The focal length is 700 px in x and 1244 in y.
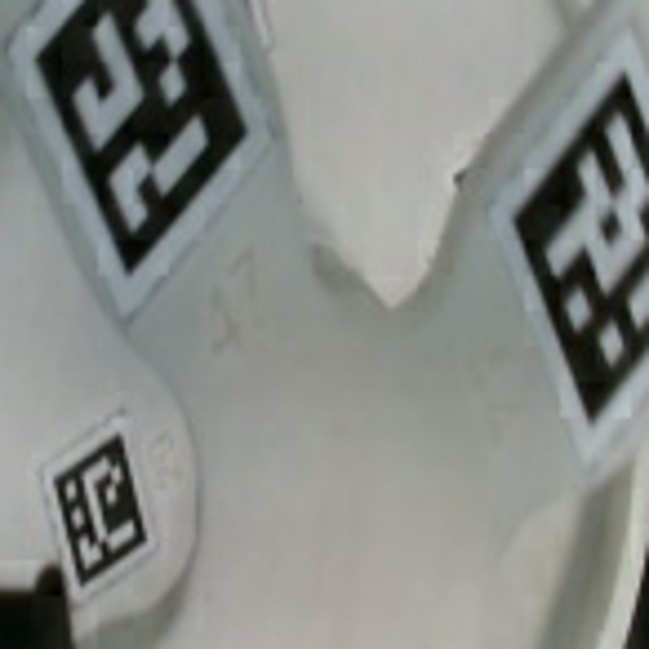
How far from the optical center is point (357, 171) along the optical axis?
200mm

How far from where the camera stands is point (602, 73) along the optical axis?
0.096 meters

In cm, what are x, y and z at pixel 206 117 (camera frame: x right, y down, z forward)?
(-1.5, -1.5, 9.1)

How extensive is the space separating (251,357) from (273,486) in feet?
0.034

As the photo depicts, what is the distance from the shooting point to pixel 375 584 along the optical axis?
0.097 m

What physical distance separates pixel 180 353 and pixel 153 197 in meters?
0.012

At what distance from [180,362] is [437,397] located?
0.035 metres

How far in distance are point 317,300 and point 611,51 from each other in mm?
44

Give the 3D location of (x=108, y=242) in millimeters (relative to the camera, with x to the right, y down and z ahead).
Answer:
(-28, -6, 91)

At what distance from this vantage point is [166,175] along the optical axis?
9.2cm

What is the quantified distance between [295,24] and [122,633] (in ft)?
0.402

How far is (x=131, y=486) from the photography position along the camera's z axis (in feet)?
0.660

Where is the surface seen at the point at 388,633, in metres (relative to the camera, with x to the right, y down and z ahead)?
(0.009, 0.024, 0.098)

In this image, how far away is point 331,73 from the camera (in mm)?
198

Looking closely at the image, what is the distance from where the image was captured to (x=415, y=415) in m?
0.096

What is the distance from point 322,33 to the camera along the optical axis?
7.74 inches

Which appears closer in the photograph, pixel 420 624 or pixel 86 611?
pixel 420 624

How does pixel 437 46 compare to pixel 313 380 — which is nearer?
pixel 313 380

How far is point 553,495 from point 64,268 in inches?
5.67

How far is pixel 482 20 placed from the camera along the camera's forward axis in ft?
0.651
